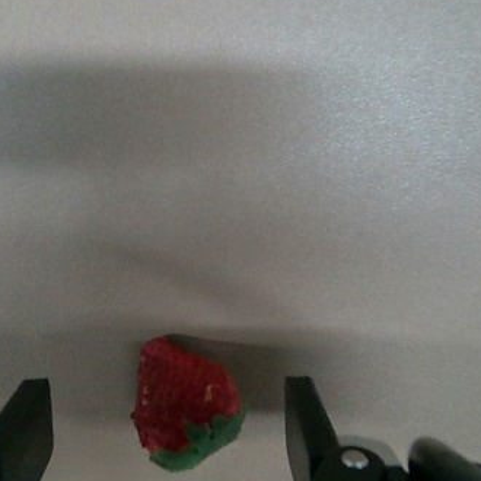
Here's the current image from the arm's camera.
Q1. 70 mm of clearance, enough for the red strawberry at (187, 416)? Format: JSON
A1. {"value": true}

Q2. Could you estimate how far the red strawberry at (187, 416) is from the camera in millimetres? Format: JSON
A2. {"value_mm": 155}

